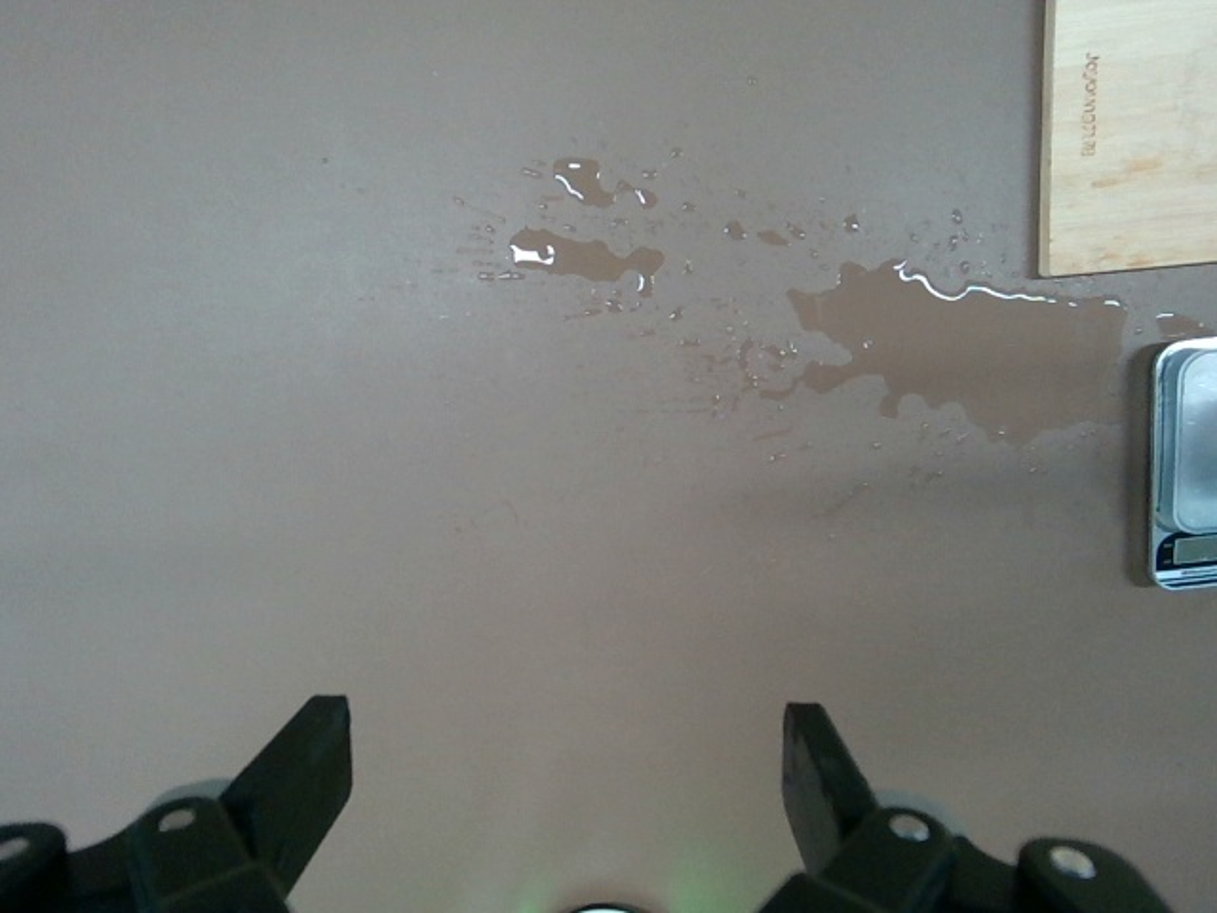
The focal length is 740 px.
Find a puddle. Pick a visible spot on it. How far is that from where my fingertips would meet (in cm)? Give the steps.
Where the fingertips would meet: at (568, 743), depth ≈ 16.4 cm
Puddle: at (1029, 362), depth ≈ 58.5 cm
Forward = object depth - fingertip depth = 58.5 - 16.4 = 42.1 cm
Right of the fingertips ≈ 34.2 cm
Down from the fingertips ≈ -14.4 cm
Total distance = √(forward² + right² + down²) = √(42.1² + 34.2² + (-14.4)²) = 56.1 cm
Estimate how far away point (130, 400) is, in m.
0.609
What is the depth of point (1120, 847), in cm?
67.0
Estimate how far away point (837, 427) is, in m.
0.600
